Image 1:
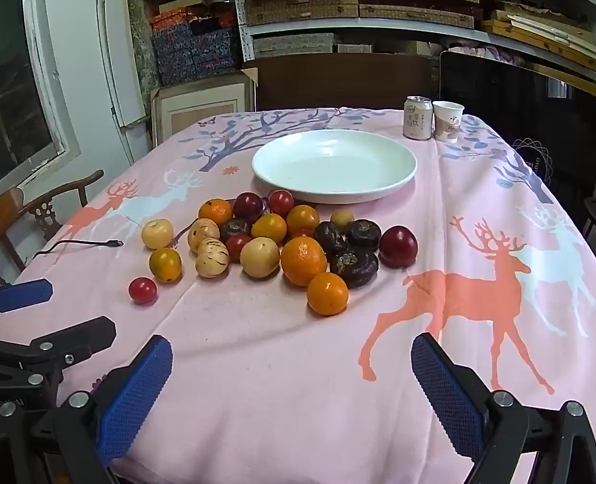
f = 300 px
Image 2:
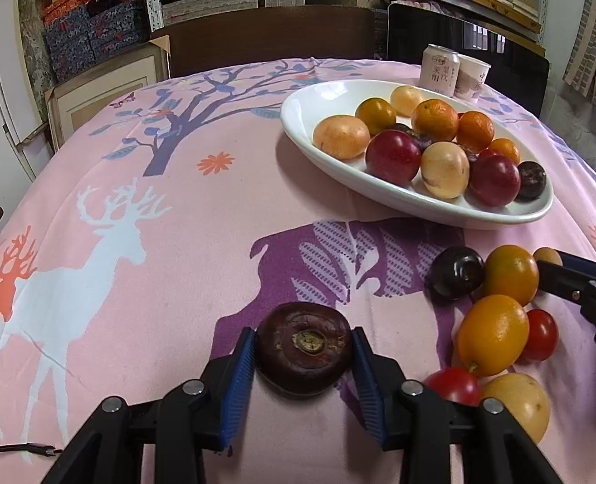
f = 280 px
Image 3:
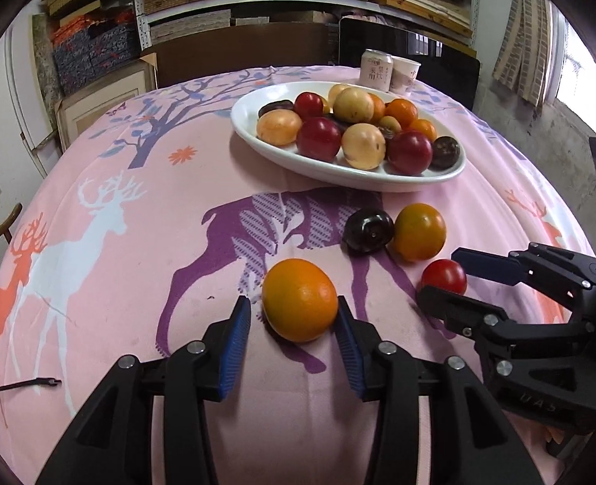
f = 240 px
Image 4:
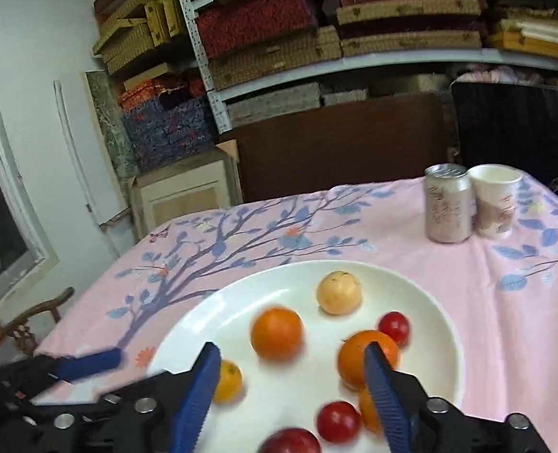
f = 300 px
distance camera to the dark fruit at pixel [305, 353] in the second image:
4 inches
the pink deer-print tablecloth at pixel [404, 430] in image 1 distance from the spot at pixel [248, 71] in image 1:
58 inches
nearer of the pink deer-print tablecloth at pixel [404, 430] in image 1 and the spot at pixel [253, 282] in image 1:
the pink deer-print tablecloth at pixel [404, 430] in image 1
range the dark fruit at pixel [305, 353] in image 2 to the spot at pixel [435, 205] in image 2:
4 inches
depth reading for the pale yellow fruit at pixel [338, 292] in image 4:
10 inches
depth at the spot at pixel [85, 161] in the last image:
48 inches
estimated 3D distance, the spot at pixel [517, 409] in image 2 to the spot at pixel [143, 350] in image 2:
7 inches
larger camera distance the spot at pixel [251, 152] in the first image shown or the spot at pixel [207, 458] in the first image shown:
the spot at pixel [251, 152] in the first image shown
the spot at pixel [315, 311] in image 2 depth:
4 inches
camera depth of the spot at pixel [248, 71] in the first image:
50 inches
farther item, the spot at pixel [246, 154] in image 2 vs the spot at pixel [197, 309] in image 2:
the spot at pixel [246, 154] in image 2
